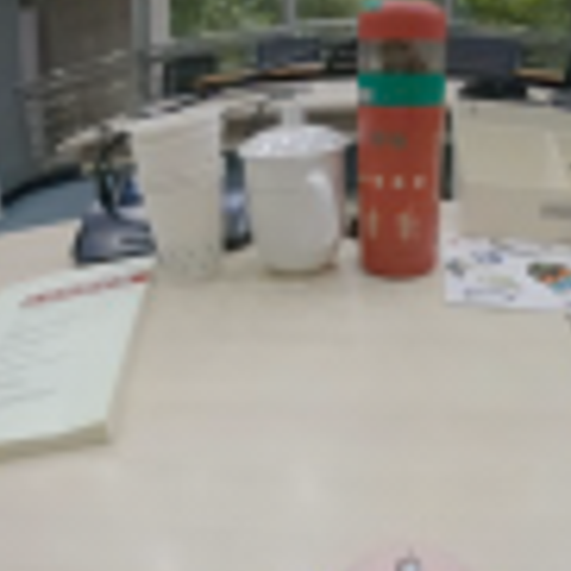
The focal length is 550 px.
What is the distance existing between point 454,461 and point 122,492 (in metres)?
0.170

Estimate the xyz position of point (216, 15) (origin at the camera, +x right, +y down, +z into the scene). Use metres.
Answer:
(-0.793, -2.638, 4.817)

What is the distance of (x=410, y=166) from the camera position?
39.8 centimetres

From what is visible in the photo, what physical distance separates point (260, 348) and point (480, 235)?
0.261 m

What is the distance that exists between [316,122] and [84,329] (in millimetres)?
1288

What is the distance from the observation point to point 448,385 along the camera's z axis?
1.002 feet

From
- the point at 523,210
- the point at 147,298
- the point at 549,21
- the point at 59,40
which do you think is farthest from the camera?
the point at 59,40

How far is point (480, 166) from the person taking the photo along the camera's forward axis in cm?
52.5

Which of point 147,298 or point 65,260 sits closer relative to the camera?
point 147,298

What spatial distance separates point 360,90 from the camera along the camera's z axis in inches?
15.71

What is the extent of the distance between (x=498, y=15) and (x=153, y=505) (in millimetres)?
5388

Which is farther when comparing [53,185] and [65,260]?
[53,185]

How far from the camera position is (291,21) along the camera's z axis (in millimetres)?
4786

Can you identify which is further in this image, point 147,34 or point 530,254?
point 147,34

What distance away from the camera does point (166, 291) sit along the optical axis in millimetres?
466

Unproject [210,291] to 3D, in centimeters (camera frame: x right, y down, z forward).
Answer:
(-6.2, 0.3, 45.2)

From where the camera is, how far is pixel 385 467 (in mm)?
252

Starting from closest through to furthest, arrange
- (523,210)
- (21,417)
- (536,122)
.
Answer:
(21,417)
(523,210)
(536,122)

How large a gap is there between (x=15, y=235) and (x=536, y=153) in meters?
0.681

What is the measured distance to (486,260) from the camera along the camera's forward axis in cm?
45.9

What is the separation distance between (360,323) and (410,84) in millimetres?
178

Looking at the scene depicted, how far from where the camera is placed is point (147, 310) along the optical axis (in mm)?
437

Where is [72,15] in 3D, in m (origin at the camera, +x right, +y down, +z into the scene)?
(-2.267, -2.803, 4.650)
